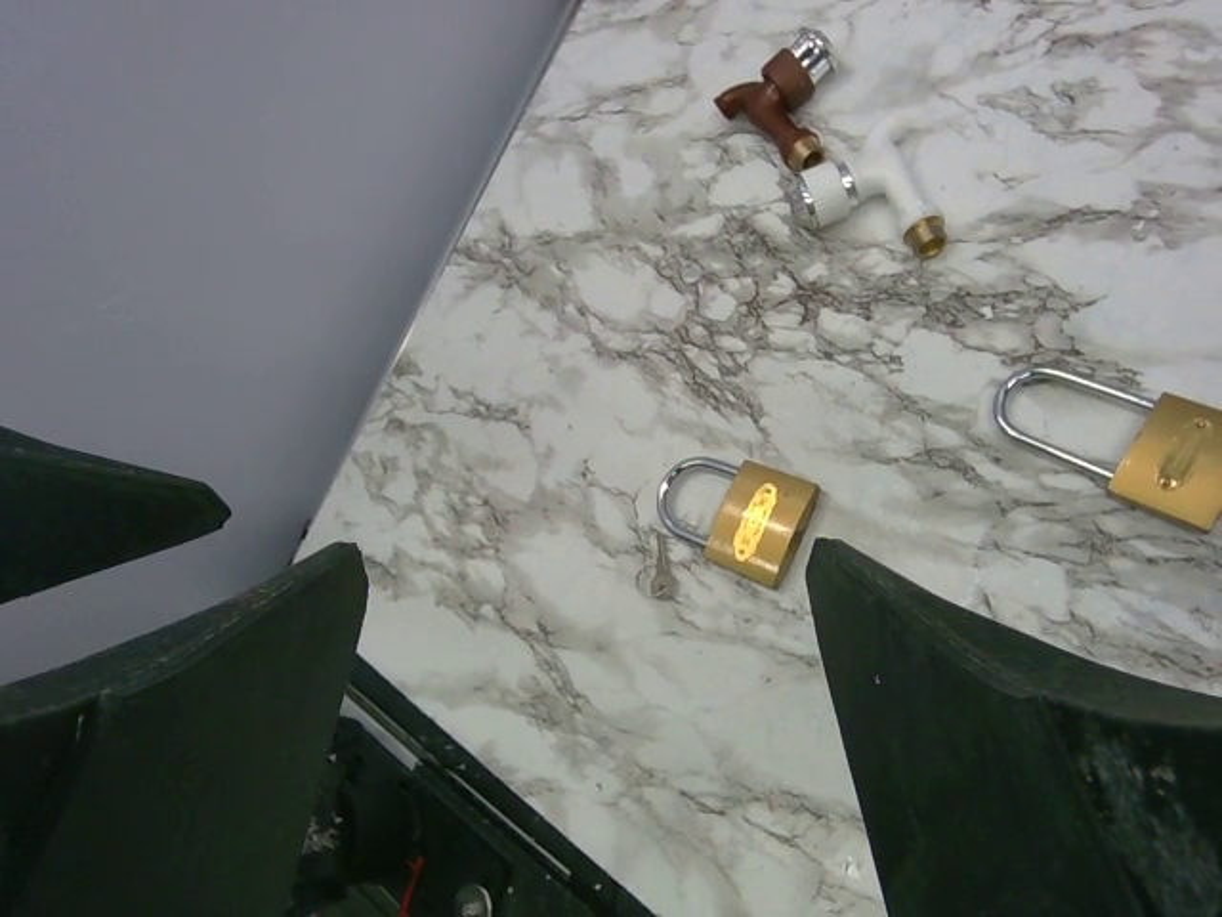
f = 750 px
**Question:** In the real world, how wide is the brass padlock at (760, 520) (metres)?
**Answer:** About 0.064 meters

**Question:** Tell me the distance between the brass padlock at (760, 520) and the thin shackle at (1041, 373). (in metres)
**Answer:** About 0.172 meters

